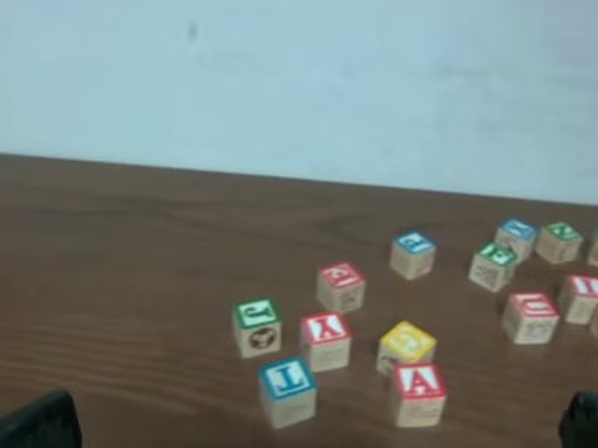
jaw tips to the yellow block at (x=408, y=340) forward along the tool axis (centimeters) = 23
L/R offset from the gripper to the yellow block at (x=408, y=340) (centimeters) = right: 7
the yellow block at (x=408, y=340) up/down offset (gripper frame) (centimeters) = down: 15
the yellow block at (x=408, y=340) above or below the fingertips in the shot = above
